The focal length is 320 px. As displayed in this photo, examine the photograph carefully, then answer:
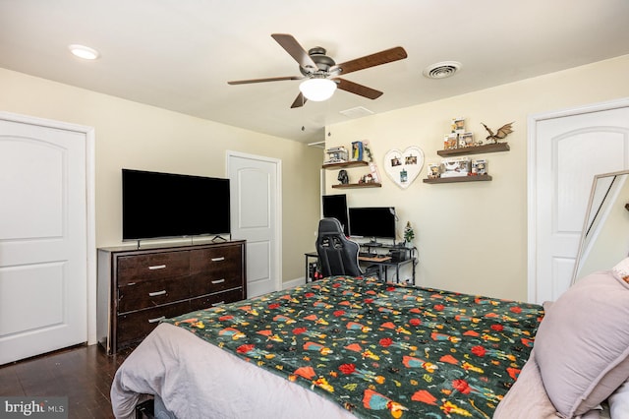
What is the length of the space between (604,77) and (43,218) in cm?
505

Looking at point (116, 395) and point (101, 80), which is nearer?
point (116, 395)

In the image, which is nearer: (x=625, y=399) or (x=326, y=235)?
(x=625, y=399)

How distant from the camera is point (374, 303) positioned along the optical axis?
77.1 inches

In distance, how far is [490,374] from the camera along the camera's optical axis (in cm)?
108

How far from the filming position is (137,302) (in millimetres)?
3041

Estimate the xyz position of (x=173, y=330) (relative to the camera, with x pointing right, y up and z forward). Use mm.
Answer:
(-651, -560, 1490)

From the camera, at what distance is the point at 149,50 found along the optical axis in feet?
8.02

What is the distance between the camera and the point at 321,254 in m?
3.46

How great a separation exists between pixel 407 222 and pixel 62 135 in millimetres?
3675

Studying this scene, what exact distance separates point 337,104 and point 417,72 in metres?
1.06

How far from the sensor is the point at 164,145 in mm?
3783

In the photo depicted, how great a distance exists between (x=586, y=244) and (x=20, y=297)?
16.0ft

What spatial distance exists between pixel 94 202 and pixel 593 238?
4.56m

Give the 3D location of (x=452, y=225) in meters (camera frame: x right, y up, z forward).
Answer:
(1.51, -0.18, 3.54)

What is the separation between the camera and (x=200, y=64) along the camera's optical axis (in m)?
2.66

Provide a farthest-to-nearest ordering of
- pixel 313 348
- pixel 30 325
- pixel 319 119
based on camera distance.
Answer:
1. pixel 319 119
2. pixel 30 325
3. pixel 313 348

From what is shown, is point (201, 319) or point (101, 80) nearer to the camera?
point (201, 319)

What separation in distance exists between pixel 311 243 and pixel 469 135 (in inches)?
128

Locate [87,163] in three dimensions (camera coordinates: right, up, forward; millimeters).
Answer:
(-2237, 451, 3188)

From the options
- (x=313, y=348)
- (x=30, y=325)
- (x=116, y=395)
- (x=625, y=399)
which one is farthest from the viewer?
(x=30, y=325)

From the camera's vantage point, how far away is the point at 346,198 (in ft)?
14.5

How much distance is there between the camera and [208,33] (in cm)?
222
